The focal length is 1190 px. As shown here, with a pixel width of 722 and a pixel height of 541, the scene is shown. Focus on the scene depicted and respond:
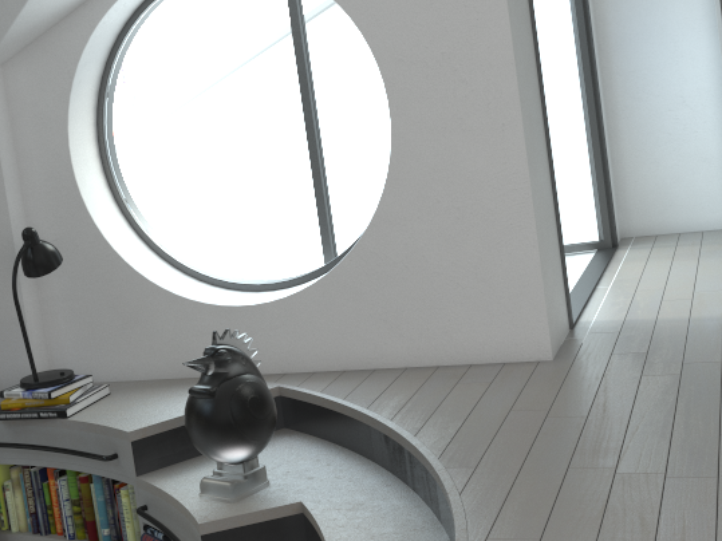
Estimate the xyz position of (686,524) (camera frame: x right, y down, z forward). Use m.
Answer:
(0.76, 0.60, 2.96)

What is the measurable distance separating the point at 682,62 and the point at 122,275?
3.82 m

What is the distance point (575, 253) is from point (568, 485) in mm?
3968

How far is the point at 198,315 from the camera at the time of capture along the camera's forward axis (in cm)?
509

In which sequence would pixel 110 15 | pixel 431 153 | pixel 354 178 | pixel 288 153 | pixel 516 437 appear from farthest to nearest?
pixel 354 178, pixel 288 153, pixel 110 15, pixel 431 153, pixel 516 437

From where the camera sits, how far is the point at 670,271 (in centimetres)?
622

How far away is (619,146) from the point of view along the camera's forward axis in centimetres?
743

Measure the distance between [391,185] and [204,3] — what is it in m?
32.5

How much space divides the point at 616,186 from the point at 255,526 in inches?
168

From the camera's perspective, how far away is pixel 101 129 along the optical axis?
535 cm

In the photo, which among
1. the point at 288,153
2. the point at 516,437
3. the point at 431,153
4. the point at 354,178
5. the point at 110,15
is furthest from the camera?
the point at 354,178

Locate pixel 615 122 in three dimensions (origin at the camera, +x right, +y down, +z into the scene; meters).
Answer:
(1.54, -0.91, 7.41)

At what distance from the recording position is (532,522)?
10.1 ft

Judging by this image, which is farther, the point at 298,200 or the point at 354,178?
the point at 354,178

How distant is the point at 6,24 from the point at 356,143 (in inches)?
1476

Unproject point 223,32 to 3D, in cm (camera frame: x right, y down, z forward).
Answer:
(-423, -733, 3608)

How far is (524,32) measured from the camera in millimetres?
4794

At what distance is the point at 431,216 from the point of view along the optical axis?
4717 millimetres

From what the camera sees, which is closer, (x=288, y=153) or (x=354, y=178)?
(x=288, y=153)

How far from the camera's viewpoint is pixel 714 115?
7.24 meters

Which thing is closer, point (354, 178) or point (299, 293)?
point (299, 293)

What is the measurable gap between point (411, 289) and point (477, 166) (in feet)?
1.84

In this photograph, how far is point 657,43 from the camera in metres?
7.25
